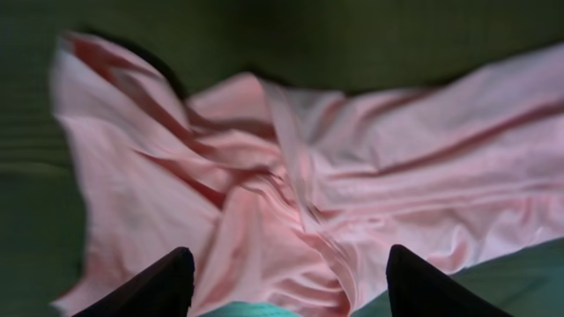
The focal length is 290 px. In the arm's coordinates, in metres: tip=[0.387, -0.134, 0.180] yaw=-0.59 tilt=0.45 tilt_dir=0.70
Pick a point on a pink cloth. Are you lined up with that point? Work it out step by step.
Pink cloth: at (275, 176)
Where the gripper would land: (258, 192)
Error right in the picture ≈ 0.015 m
Error up in the picture ≈ 0.015 m
Picture right, in the arm's axes = (cos(yaw), sin(yaw)) = (cos(-0.59), sin(-0.59)) = (0.831, -0.556)
Picture up, in the arm's axes = (-sin(yaw), cos(yaw)) = (0.556, 0.831)
Move = error right × picture right + error up × picture up = 0.015 × (0.831, -0.556) + 0.015 × (0.556, 0.831) = (0.021, 0.004) m
Target = tip + move = (0.387, -0.134) + (0.021, 0.004) = (0.408, -0.130) m
Length of the move = √(0.021² + 0.004²) = 0.021 m
Lined up (within 0.02 m)? 0.021 ≥ 0.02, so no
